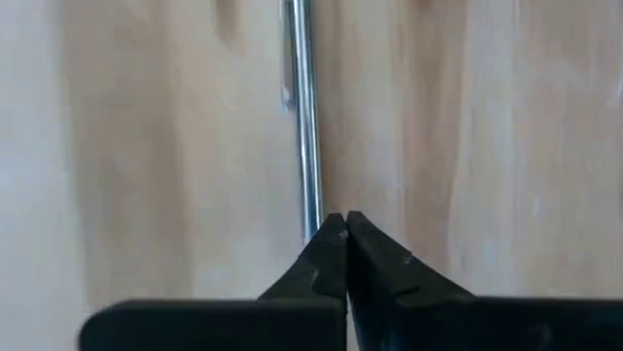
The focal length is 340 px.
Operator: For this image, is the silver rod at pixel (304, 115) less than 20 centimetres away from the camera?
Robot: Yes.
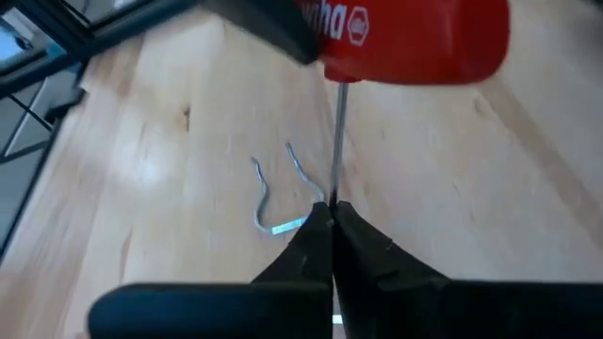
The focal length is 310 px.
Operator: For this image, is the point at (285, 292) less than 7 centimetres away from the camera?
Robot: Yes.
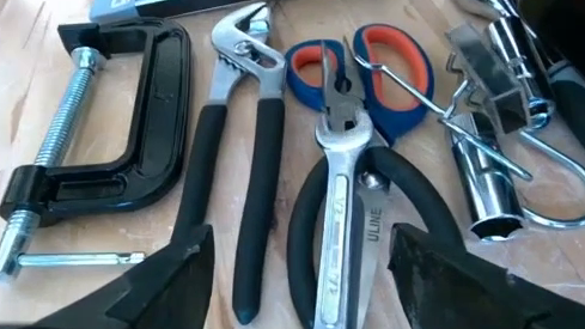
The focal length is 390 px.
Operator: For this image, is the point at (174, 96) less than 29 centimetres away from the camera?
Robot: Yes.
